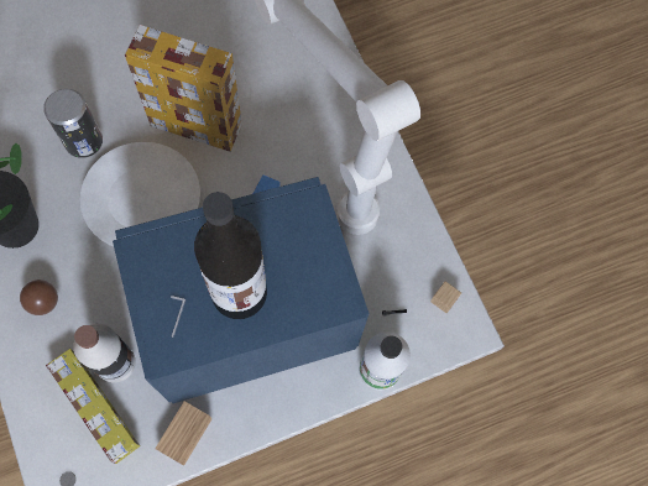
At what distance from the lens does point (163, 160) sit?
4.367 feet

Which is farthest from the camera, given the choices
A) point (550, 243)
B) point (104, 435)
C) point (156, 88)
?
point (550, 243)

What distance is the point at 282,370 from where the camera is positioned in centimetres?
121.6

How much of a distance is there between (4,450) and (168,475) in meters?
0.790

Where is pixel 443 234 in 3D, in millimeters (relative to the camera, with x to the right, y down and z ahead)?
(203, -15, 1312)

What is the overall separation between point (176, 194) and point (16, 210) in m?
0.255

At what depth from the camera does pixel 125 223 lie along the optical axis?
1.297m

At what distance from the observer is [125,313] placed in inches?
49.08

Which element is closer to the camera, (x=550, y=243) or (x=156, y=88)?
(x=156, y=88)

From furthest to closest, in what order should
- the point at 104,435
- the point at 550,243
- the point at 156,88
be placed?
the point at 550,243
the point at 156,88
the point at 104,435

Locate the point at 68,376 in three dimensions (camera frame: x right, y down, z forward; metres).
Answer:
(-0.387, 0.202, 1.170)

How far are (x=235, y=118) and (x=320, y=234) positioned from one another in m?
0.330

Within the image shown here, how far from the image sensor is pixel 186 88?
1194mm

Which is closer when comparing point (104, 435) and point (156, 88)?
point (104, 435)

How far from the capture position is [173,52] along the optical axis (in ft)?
3.826

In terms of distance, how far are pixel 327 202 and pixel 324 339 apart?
0.196m

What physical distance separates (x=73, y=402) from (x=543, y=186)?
1.358 m

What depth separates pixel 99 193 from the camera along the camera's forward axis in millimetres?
1308

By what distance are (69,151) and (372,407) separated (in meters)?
0.921

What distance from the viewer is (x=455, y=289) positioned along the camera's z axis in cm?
124.3

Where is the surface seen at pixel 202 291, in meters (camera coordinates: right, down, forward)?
(-0.166, 0.066, 1.057)

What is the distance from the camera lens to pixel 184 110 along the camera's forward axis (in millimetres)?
1265
